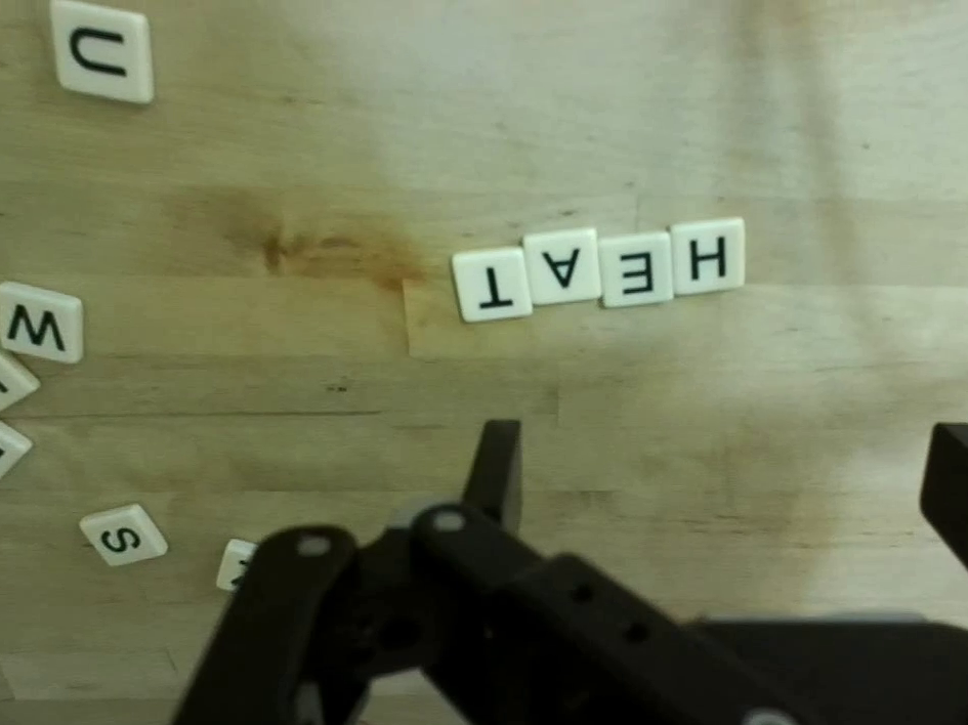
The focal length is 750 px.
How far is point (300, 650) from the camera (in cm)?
8.8
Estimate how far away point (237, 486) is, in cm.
22.7
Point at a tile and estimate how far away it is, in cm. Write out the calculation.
Location: (101, 34)
Opposite edges: (54, 51), (151, 51)
Apparent size = 151 - 54 = 97 px
True size ~ 2.1 cm
Depth = focal length * true size / apparent size = 750 * 2.1 / 97 = 16.2 cm
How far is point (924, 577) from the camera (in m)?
0.257
